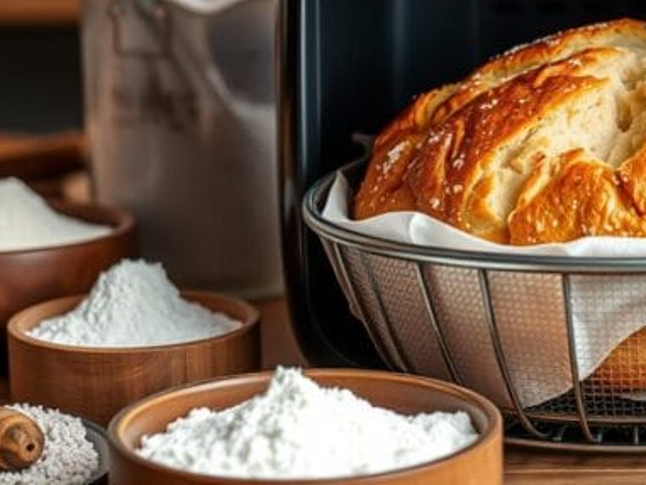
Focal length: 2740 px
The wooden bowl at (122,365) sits 103.6 centimetres from the camera.
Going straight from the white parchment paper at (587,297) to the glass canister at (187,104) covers 31.4 centimetres.
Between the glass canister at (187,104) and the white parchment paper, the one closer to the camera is the white parchment paper.
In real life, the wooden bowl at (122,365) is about 9.6 centimetres long.
